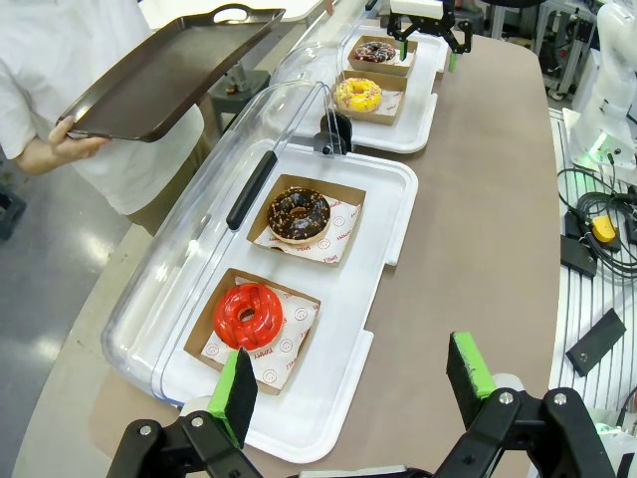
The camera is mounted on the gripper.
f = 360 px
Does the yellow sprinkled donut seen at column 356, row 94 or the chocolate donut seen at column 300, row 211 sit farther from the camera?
the yellow sprinkled donut
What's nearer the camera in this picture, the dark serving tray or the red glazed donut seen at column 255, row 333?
the red glazed donut
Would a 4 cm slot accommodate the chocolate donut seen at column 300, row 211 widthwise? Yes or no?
no
